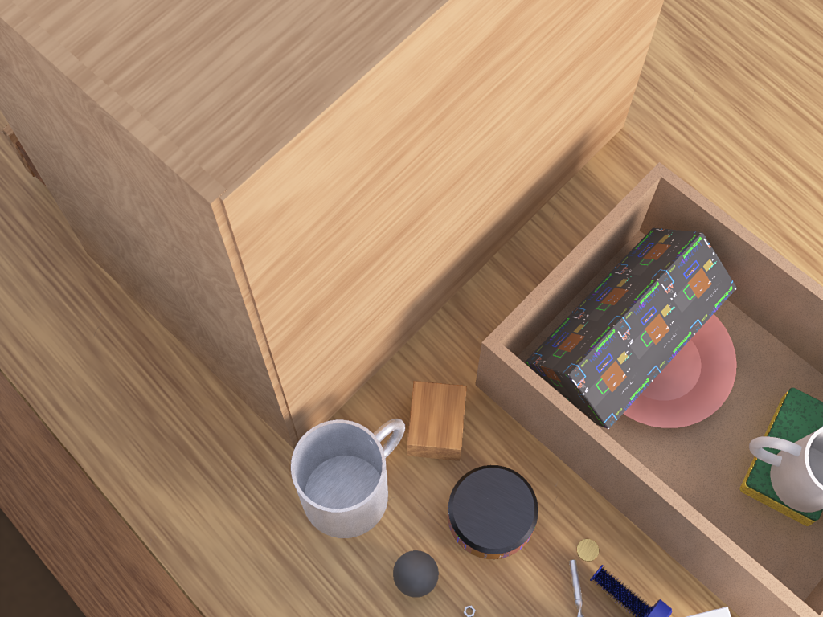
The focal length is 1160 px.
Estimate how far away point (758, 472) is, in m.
1.10
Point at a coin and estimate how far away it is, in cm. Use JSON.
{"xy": [587, 549], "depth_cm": 110.5}
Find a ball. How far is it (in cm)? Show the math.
Pixel: (415, 574)
Edge pixels: (415, 550), (415, 597)
Apparent size = 597 − 550 = 47 px
Actual size ≈ 4.2 cm
Depth = focal length × actual size ÷ apparent size = 1160 × 4.2 ÷ 47 = 103.7 cm
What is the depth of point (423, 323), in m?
1.19
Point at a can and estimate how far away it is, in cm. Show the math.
Pixel: (492, 512)
Edge pixels: (493, 465), (493, 558)
Apparent size = 558 − 465 = 93 px
Actual size ≈ 8.7 cm
Depth = focal length × actual size ÷ apparent size = 1160 × 8.7 ÷ 93 = 108.5 cm
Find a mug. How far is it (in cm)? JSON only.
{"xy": [795, 469], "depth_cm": 103.7}
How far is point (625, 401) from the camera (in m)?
1.08
